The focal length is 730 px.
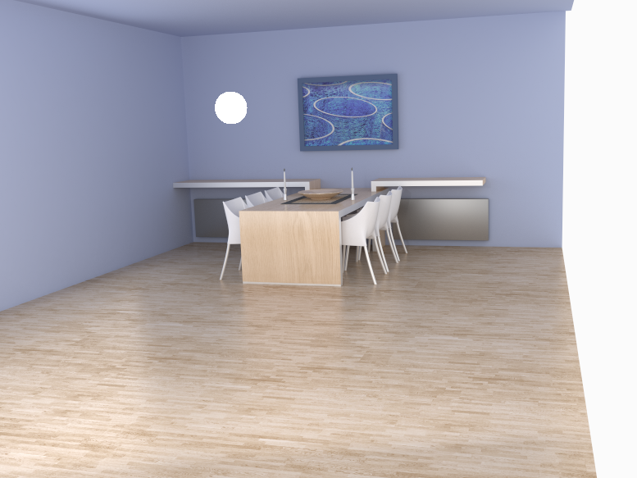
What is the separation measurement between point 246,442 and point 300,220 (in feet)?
11.6

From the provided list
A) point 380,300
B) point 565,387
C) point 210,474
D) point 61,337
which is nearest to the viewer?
point 210,474

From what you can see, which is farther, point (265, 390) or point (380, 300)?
point (380, 300)

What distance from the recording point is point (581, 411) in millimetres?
3769

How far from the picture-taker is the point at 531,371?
4.41 meters

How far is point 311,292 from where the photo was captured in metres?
6.70

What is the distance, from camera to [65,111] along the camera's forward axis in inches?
285

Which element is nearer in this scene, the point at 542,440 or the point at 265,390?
the point at 542,440

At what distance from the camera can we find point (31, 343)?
540 cm

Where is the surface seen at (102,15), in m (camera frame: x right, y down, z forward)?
(-2.22, -2.30, 7.55)

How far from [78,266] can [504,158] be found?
4910 millimetres

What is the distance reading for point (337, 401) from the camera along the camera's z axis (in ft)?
13.3

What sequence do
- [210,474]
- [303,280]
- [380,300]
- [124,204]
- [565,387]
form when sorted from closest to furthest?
1. [210,474]
2. [565,387]
3. [380,300]
4. [303,280]
5. [124,204]

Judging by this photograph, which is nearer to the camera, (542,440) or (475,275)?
(542,440)

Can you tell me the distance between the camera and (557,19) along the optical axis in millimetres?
8100

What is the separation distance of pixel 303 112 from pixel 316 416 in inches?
228

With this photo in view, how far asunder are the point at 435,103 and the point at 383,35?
1037 mm

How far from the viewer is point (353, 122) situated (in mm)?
8906

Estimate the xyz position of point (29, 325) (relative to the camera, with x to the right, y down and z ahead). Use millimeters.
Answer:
(-2328, 692, 5932)

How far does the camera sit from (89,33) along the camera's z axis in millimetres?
7592

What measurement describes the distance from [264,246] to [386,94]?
2816mm

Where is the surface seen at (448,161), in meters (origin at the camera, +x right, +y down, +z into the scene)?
(1.56, -0.93, 8.71)

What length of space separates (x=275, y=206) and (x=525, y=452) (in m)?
4.46
